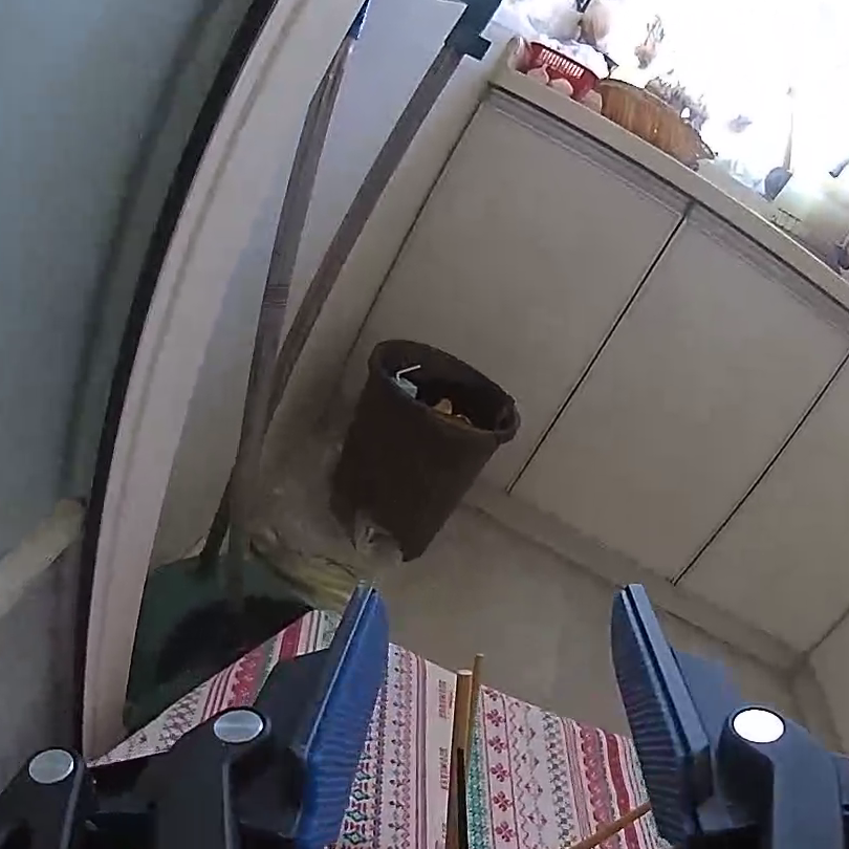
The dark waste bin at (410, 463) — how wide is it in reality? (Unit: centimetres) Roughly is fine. About 21 cm
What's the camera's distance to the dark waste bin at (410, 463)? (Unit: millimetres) About 963 mm
